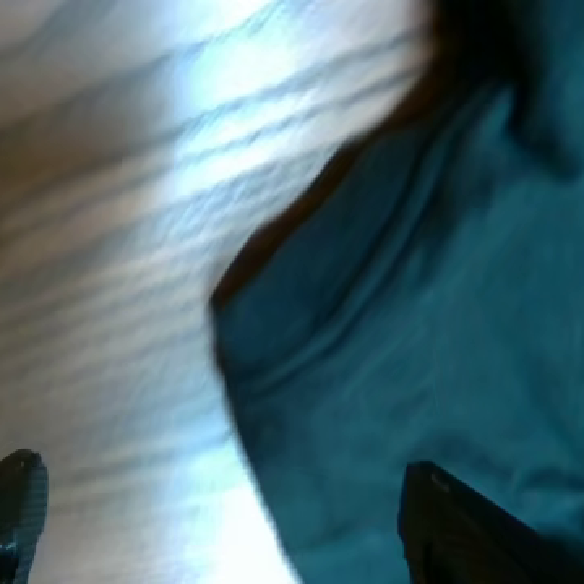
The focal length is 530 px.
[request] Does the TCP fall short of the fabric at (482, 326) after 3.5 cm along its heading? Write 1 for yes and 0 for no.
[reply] 1
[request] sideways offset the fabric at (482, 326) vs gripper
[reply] Right by 79 mm.
